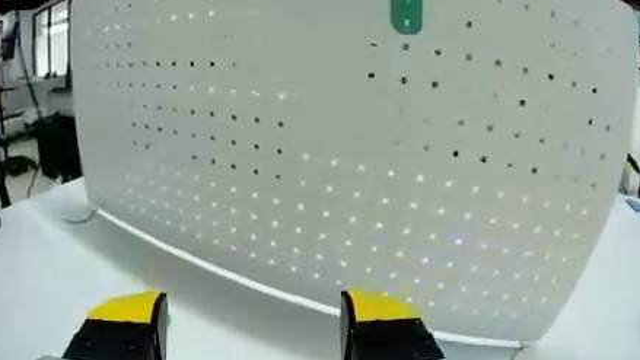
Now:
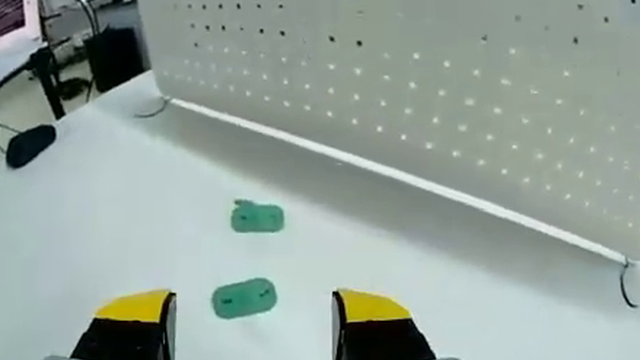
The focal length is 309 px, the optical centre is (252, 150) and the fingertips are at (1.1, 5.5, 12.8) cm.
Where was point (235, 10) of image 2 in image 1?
[159, 136]
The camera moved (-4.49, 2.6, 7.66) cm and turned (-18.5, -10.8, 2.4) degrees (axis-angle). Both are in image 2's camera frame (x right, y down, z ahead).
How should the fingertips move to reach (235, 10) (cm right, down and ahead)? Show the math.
Same point in image 1: (159, 136)
Lens distortion: too large to triangulate
Depth by eye ≈ 29.9 cm
Right of the camera ≈ -1.8 cm
Down from the camera ≈ -14.7 cm
Offset = (right, down, depth) − fingertips = (-1.8, -14.7, 29.9) − (1.1, 5.5, 12.8) = (-2.9, -20.2, 17.1) cm
Would the fingertips close on that exact spot? no
